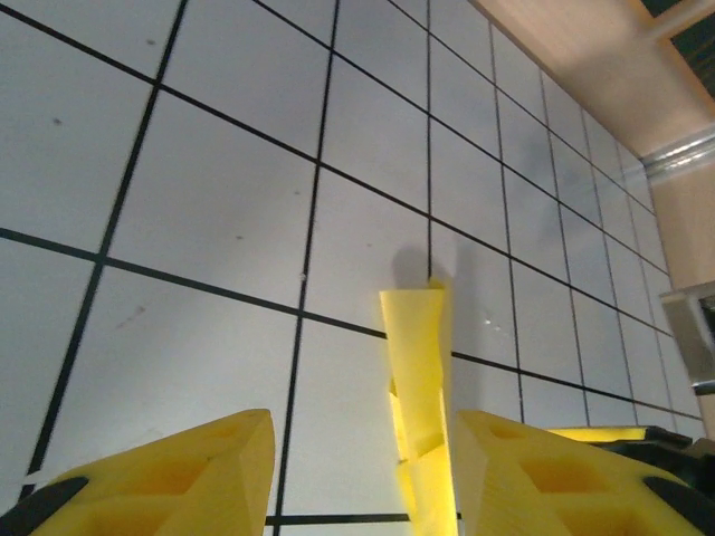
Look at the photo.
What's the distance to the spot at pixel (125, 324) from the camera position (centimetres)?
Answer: 18.7 centimeters
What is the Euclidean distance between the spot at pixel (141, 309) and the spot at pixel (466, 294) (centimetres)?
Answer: 22.7 centimeters
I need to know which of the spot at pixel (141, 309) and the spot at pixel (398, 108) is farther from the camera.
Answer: The spot at pixel (398, 108)
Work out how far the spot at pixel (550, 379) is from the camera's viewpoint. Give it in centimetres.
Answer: 37.2 centimeters
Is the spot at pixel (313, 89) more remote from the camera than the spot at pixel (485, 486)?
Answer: Yes
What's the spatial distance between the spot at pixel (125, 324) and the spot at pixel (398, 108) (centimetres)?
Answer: 25.8 centimeters
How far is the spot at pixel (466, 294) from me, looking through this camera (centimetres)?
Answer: 33.4 centimeters
